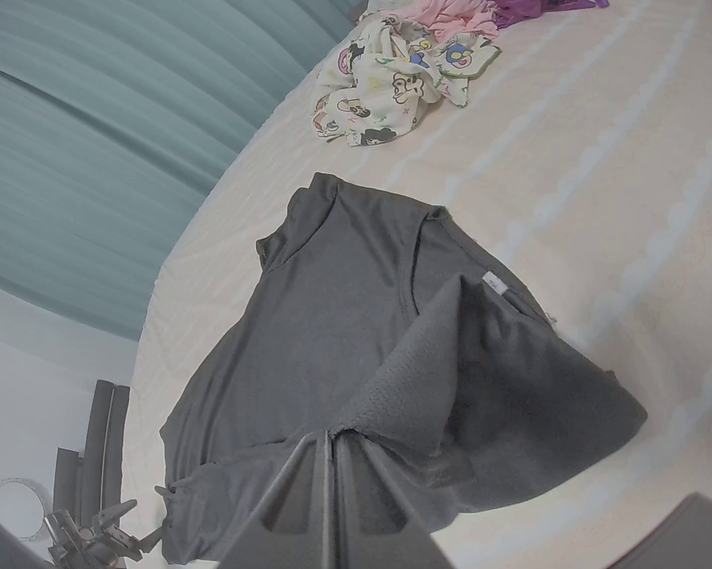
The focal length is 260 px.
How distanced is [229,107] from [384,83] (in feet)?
4.256

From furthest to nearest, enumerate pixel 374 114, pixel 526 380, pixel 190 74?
pixel 190 74
pixel 374 114
pixel 526 380

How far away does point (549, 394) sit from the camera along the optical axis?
0.383 ft

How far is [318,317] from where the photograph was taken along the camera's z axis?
0.260 metres

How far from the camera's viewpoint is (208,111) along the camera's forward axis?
1.088 meters

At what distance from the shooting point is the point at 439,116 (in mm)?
275

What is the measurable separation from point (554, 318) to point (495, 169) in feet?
0.438

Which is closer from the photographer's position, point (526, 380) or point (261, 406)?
point (526, 380)

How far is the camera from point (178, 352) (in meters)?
0.508

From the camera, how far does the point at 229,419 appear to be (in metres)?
0.282

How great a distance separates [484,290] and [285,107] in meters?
0.980

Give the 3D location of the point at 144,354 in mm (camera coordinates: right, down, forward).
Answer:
(-785, 258, 766)

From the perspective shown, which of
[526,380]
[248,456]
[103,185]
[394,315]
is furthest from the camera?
[103,185]

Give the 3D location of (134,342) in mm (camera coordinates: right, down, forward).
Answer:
(-2085, 535, 1908)

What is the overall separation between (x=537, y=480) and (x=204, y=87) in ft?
5.419

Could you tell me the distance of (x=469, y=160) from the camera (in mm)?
224

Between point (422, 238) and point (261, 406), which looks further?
point (261, 406)

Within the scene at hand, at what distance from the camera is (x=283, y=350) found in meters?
0.273

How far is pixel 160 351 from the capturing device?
0.620 meters

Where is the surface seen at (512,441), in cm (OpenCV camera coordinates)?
(8.8, 8.3, 11.9)

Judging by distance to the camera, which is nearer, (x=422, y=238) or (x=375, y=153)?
(x=422, y=238)

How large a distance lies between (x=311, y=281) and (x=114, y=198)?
1.718 metres

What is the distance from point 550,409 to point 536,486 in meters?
0.042
